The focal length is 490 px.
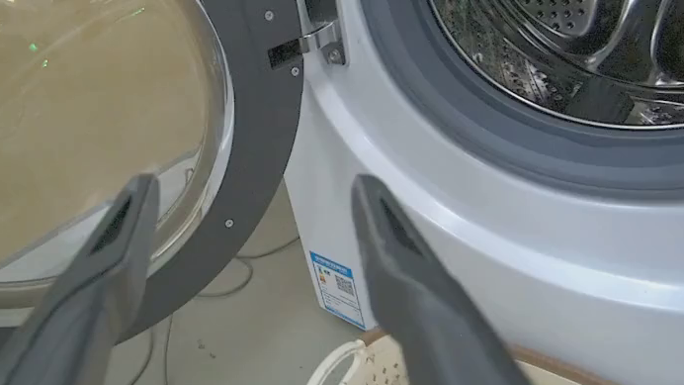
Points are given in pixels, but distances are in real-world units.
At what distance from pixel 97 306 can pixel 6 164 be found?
307 millimetres

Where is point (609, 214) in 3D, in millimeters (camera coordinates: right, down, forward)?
(194, 15, 397)

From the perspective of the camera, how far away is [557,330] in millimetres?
463

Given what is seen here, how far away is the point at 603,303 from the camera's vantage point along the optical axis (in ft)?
1.378

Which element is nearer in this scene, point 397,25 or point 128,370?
point 397,25

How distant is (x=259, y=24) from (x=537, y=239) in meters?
0.293

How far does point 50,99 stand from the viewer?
307mm

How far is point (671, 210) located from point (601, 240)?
0.054 metres

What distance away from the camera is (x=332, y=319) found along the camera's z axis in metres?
0.746

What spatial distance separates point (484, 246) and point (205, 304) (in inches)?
20.23

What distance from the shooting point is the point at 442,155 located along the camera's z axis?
459mm

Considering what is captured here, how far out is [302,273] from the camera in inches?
33.21

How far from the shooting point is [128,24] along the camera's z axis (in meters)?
0.320

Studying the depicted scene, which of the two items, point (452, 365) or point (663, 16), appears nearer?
point (452, 365)

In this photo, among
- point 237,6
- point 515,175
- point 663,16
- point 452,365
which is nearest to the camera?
point 452,365

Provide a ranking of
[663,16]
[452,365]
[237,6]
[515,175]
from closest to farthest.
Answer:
[452,365], [237,6], [515,175], [663,16]

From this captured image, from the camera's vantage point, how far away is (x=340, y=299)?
2.204 feet

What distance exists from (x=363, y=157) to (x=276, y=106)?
114 millimetres

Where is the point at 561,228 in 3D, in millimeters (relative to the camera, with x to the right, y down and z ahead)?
(172, 28, 426)

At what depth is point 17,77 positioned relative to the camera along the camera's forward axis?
0.290 metres

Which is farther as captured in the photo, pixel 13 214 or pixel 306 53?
pixel 306 53

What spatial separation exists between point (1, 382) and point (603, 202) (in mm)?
413

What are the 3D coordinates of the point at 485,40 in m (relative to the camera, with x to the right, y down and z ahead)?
(0.194, -0.209, 0.699)
